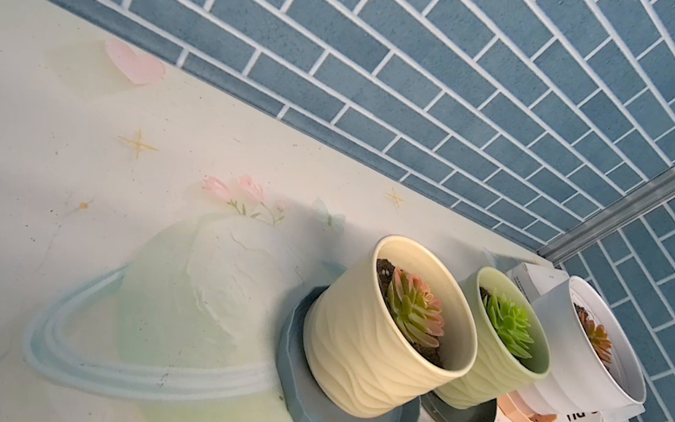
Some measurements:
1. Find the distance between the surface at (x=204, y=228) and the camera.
345 mm
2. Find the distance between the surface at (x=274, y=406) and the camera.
296 mm
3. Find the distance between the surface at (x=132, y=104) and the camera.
371 mm
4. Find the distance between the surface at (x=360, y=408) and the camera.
305 mm
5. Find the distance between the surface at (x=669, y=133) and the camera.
657 mm
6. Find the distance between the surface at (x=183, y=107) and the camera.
409 mm
